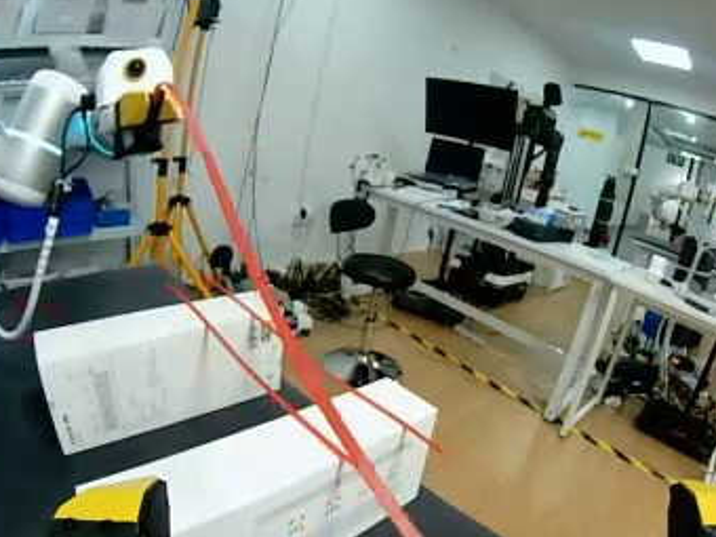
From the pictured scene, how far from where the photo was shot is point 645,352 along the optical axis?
2.431m

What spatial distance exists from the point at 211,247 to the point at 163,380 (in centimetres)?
241.2

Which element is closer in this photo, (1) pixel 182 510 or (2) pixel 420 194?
(1) pixel 182 510

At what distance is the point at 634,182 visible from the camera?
183.44 inches

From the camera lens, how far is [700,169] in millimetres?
3850

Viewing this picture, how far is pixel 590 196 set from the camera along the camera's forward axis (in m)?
5.144

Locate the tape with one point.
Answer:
(293, 350)

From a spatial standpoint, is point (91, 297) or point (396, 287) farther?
point (396, 287)

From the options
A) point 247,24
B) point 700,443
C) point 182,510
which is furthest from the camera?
point 247,24

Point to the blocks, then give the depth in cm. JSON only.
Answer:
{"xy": [262, 498], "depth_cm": 23.9}

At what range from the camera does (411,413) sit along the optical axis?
1.119 feet

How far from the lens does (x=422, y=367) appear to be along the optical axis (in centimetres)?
217.3

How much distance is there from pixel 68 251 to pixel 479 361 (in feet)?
7.426

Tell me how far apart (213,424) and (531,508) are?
1.303 m

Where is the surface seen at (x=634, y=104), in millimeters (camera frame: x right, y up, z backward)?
(3386, 2154, -4528)

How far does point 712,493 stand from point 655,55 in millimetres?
5008

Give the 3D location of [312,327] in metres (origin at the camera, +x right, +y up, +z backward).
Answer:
(-0.249, -0.317, -2.399)

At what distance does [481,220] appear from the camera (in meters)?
2.013

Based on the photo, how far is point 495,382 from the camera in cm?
208.8
